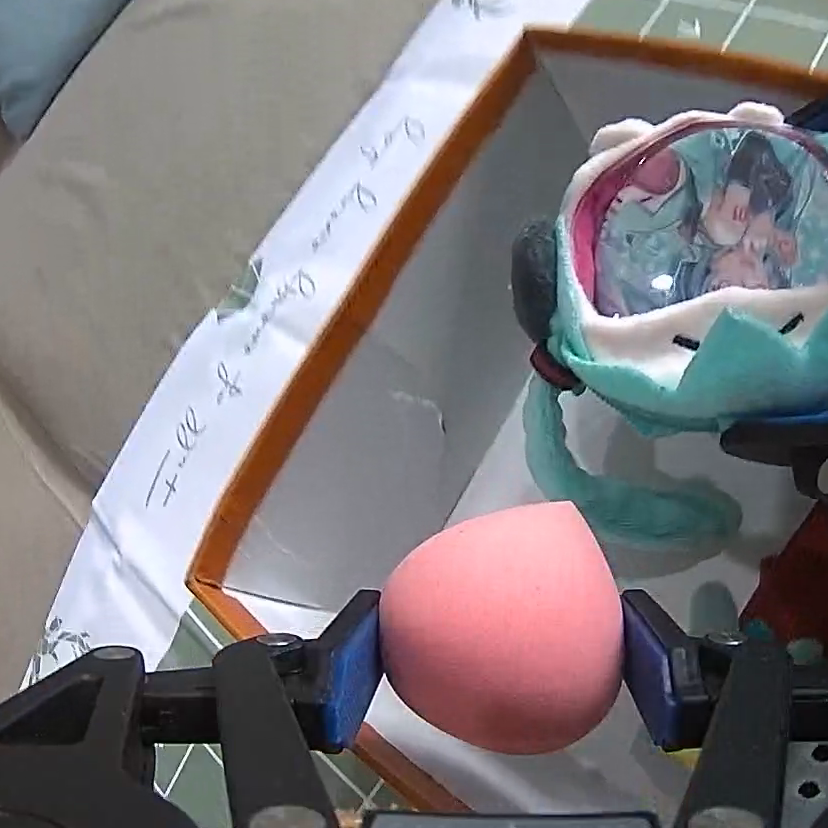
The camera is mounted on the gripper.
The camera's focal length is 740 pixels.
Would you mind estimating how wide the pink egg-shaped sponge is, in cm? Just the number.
4.3
